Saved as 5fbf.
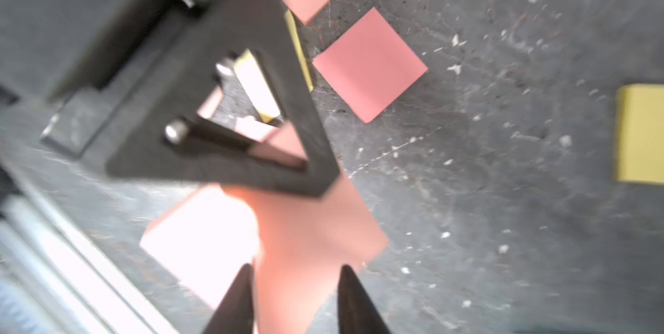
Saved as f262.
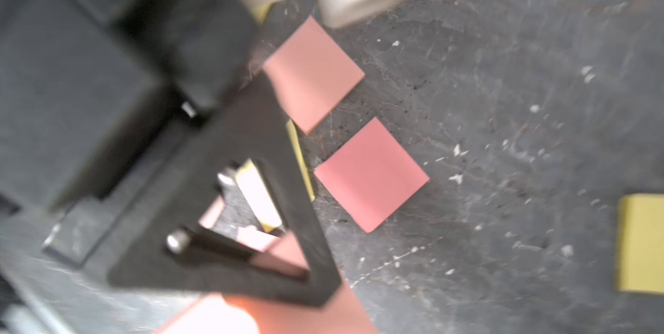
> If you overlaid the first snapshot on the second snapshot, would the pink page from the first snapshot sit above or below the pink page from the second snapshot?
above
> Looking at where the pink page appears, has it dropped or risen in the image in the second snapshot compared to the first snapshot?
dropped
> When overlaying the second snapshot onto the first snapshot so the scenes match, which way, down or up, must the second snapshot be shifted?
up
